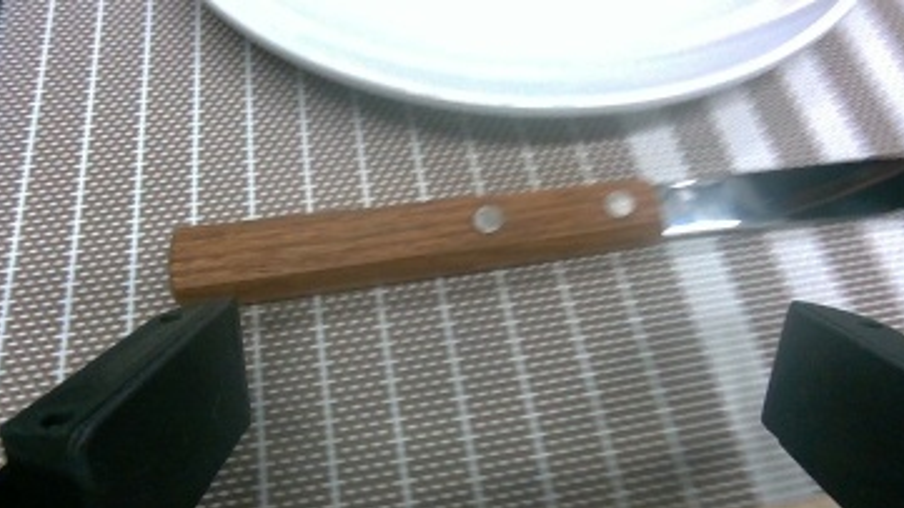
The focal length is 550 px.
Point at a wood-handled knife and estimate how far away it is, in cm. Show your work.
Pixel: (331, 251)
Opposite edges: (575, 190), (582, 254)
Size in pixels = √((582 − 575)² + (254 − 190)²) = 64 px
Real size ≈ 1.3 cm
Distance = focal length × real size / size in pixels = 550 × 1.3 / 64 = 11.2 cm
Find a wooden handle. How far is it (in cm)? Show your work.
Pixel: (284, 256)
Opposite edges: (172, 270), (660, 217)
Size in pixels = √((660 − 172)² + (270 − 217)²) = 491 px
Real size ≈ 9.8 cm
Distance = focal length × real size / size in pixels = 550 × 9.8 / 491 = 11.0 cm
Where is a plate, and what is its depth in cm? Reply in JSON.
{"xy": [512, 56], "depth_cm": 13.6}
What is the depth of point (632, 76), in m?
0.122
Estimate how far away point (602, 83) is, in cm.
12.0
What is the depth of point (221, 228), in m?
0.107
